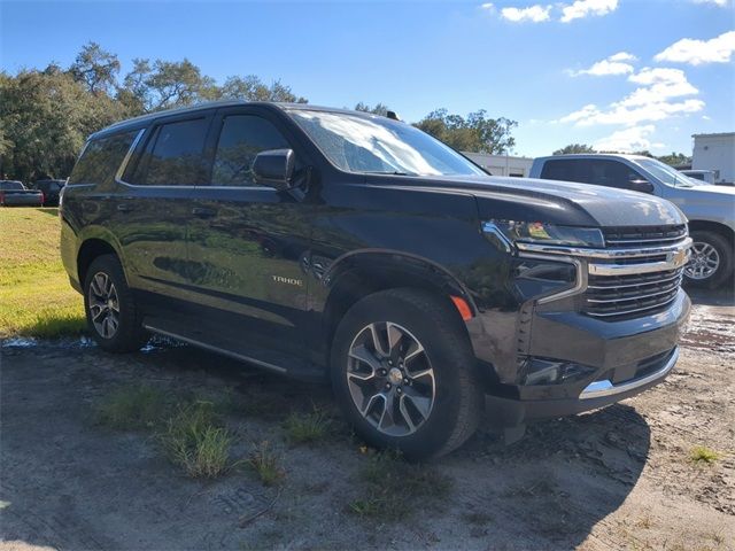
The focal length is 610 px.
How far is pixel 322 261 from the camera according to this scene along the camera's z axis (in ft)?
11.8

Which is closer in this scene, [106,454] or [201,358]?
[106,454]

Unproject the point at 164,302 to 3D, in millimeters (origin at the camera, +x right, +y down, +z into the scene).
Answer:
(-1615, 215, 4848)

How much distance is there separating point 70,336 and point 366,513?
4541mm

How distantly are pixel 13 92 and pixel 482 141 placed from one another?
4952cm

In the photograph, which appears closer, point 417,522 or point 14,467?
point 417,522

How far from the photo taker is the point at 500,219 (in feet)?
9.59

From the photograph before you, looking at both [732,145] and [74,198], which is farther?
[732,145]

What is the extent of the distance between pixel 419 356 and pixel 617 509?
3.92ft

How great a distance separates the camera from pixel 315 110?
4.34 meters

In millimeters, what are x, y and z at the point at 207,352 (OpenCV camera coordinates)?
(-1471, 712, 5586)

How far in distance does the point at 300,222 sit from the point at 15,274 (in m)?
8.64

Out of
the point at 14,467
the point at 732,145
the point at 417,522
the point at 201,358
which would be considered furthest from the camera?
the point at 732,145

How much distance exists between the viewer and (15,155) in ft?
134

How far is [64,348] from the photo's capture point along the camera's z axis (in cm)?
575

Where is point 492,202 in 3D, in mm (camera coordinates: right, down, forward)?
(610, -357, 2979)

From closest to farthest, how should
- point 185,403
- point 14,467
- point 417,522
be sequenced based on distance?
point 417,522 → point 14,467 → point 185,403

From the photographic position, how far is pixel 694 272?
29.3ft

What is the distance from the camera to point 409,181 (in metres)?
3.43

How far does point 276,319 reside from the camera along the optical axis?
3.93m

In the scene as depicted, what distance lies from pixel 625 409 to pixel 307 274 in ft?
7.67

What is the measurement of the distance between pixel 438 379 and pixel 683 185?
25.7ft

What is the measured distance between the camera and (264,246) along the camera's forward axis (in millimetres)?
3891
